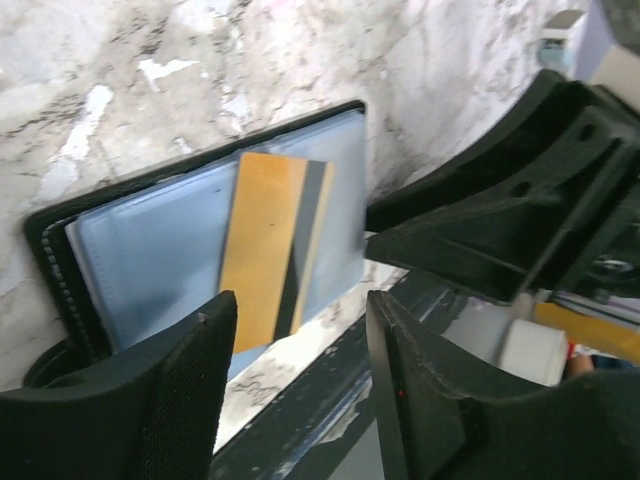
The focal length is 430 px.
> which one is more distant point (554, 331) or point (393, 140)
point (554, 331)
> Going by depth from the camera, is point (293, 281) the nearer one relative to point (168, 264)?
no
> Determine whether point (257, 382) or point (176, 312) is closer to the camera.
point (176, 312)
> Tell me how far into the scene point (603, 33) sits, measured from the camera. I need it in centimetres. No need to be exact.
about 58 cm
